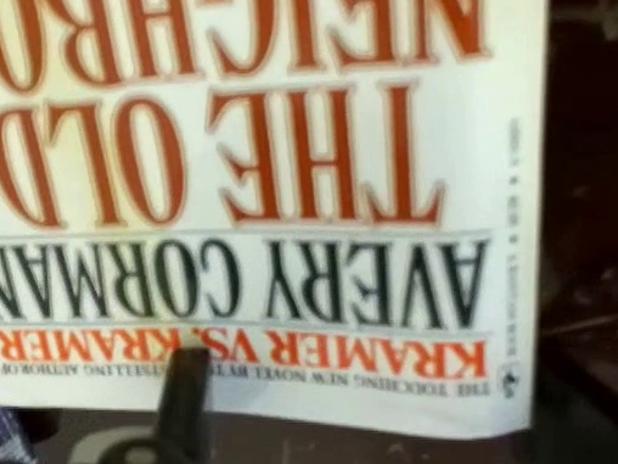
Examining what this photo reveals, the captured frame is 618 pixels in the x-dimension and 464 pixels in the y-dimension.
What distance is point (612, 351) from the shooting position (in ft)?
0.542

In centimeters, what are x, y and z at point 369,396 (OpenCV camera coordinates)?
(1.0, 2.8, 15.5)

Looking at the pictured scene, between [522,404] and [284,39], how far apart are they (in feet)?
0.232

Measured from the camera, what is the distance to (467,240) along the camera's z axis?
0.140 meters

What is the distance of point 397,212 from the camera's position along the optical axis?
0.141 m

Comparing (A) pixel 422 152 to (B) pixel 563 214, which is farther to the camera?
(B) pixel 563 214

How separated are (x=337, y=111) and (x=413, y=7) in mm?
18

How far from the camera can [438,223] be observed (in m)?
0.140

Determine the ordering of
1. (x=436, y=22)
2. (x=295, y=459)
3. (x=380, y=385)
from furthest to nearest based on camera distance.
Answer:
(x=295, y=459)
(x=380, y=385)
(x=436, y=22)

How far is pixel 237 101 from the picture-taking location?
0.139m

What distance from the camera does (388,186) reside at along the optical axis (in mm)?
139

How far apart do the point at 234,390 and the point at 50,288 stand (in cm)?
3.9

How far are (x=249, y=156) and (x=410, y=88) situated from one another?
0.089ft

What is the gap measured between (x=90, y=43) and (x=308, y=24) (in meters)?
0.035

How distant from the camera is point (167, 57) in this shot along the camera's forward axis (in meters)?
0.139

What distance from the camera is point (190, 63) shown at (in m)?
0.138

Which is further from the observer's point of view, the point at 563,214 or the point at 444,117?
the point at 563,214

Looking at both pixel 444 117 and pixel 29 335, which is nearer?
pixel 444 117

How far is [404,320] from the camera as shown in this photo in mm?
147

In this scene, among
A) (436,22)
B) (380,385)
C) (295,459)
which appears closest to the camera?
(436,22)

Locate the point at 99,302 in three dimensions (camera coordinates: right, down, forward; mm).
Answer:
(-38, 13, 159)

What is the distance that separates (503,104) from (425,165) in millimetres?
14

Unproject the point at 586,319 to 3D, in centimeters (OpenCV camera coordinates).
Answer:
(4.9, 1.6, 16.4)
